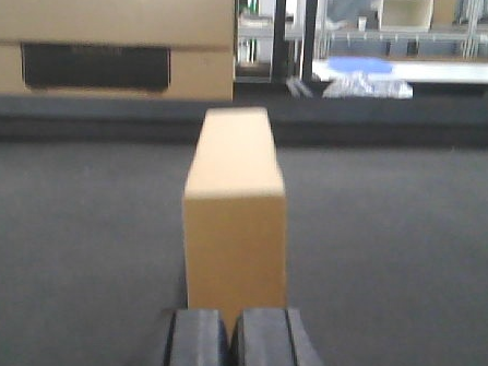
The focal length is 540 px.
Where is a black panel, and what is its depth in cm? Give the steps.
Location: (91, 50)
Opposite edges: (21, 65), (169, 68)
Apparent size = √((169 - 21)² + (68 - 65)²) = 148 px
Physical size ≈ 25.1 cm
Depth = focal length × physical size / apparent size = 540 × 25.1 / 148 = 91.6 cm
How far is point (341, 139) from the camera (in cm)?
96.9
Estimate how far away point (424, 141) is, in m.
0.97
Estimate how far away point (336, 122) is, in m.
0.96
